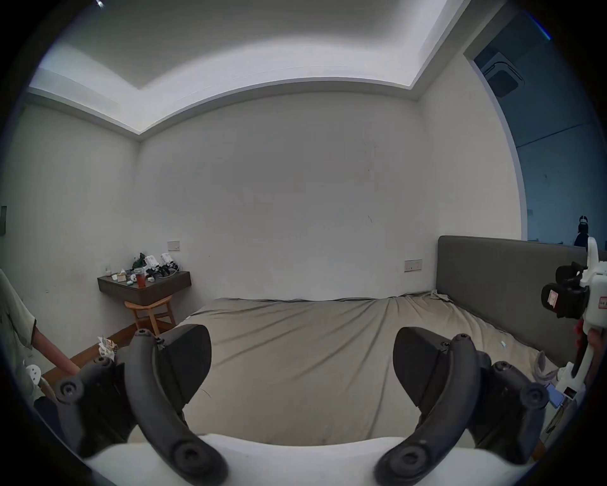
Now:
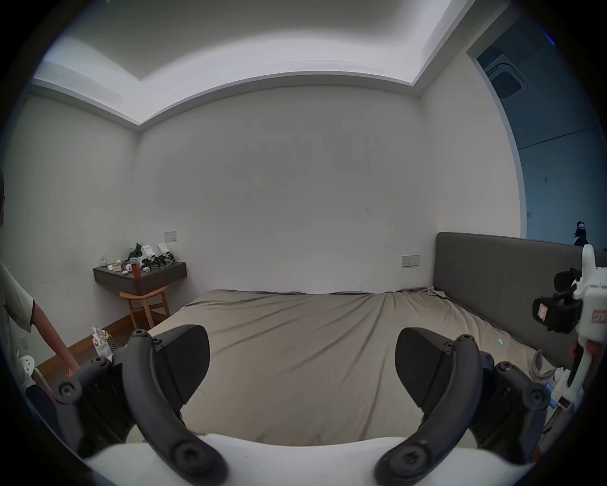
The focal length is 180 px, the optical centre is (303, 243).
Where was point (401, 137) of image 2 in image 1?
[400, 141]
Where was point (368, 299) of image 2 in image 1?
[372, 304]
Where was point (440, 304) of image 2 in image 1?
[443, 308]
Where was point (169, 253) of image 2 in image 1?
[173, 263]
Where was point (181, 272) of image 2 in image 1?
[185, 281]
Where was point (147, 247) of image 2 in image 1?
[151, 257]
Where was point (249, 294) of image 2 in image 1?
[254, 302]
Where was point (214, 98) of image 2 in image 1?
[214, 107]
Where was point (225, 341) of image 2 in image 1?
[230, 350]
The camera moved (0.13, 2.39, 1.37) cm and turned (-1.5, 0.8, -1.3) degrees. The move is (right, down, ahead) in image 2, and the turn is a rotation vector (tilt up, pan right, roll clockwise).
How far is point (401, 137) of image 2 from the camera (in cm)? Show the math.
Same point in image 1: (400, 141)
Lens distortion: too large to triangulate
Estimated depth: about 124.1 cm
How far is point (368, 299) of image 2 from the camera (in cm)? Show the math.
Same point in image 1: (372, 304)
Lens distortion: small
With the camera's turn undone = (372, 304) rotated by (1.5, -0.8, 1.3) degrees = (367, 300)
Shift in x = 367 - 368 = -1 px, too small to triangulate
Estimated depth: about 126.2 cm
